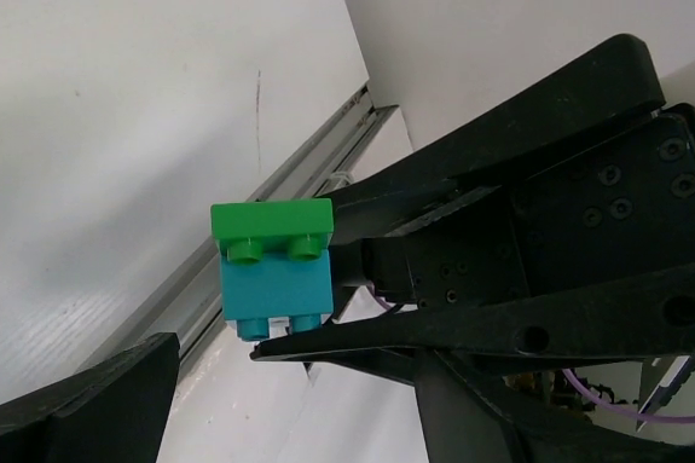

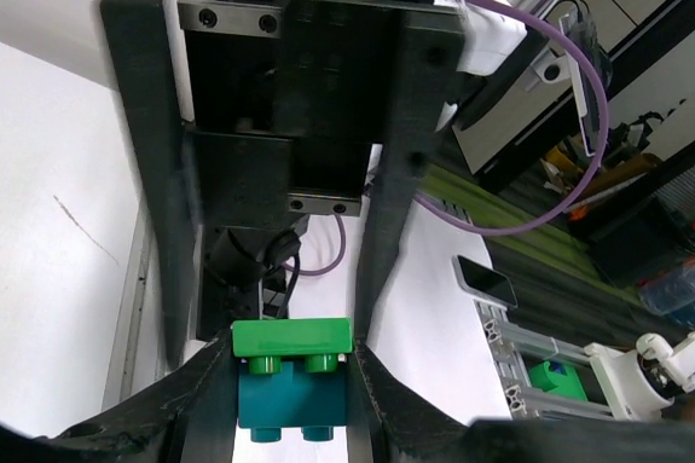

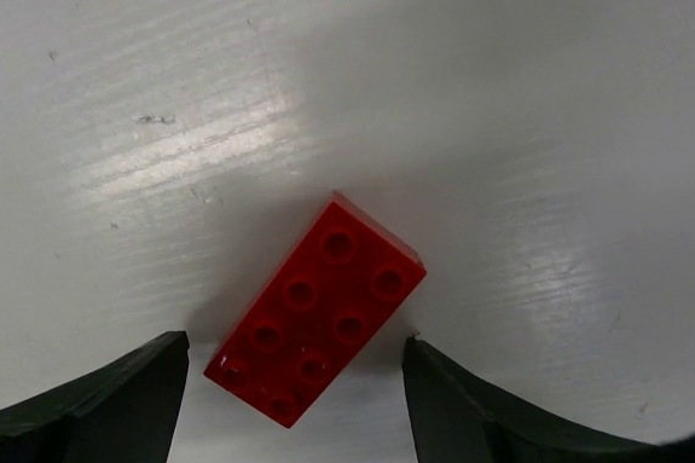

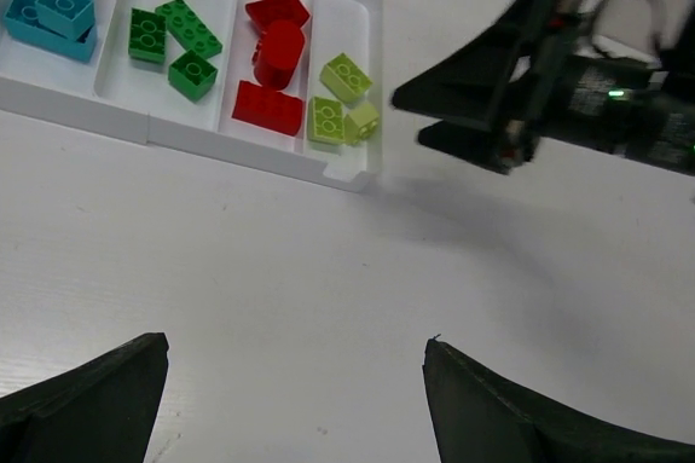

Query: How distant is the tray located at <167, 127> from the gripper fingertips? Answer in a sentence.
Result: Measured at the fingertips, my distance to the tray located at <167, 127> is 31.5 cm.
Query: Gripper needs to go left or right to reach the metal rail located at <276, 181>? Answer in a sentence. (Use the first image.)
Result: To bring the tool in line with the metal rail located at <276, 181>, nudge it left.
